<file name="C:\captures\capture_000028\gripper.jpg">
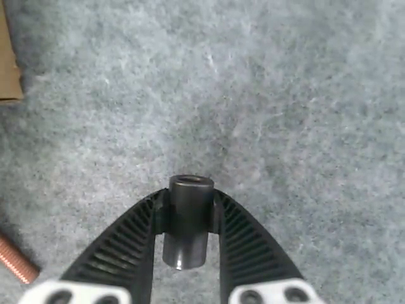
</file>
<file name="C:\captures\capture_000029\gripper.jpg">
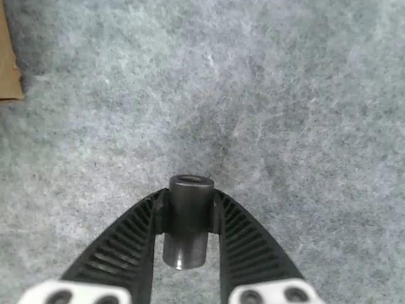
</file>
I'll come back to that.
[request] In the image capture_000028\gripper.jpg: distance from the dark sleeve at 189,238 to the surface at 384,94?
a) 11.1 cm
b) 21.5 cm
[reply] a
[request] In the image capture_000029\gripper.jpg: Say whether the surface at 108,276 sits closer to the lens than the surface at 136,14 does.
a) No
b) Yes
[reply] b
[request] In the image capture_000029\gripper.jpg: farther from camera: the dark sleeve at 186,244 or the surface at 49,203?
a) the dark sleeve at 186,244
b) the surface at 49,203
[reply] b
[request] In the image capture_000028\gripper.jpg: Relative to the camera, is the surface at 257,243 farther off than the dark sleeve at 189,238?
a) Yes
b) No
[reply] b
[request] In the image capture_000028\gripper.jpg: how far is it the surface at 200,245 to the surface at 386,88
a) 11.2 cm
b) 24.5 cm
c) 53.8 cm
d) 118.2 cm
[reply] a
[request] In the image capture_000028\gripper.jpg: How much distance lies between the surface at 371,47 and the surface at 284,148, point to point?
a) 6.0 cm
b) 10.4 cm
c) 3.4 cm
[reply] a
